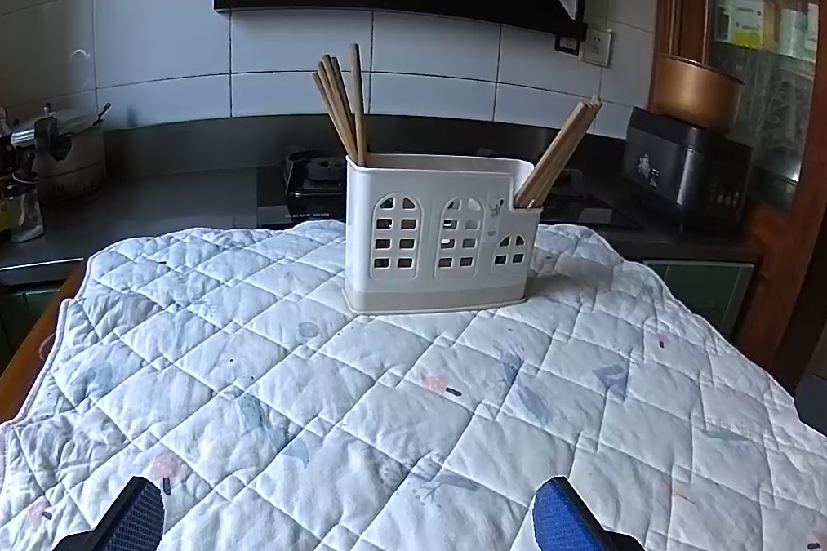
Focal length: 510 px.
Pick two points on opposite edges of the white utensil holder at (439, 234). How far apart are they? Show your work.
Actual size: about 15.6 cm
Edge pixels: (442, 310), (444, 156)
Size in the image = sqrt((444 - 442)^2 + (310 - 156)^2) = 154 px
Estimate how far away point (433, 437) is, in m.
0.340
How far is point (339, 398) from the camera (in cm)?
37.4
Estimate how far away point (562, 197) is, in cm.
97.2
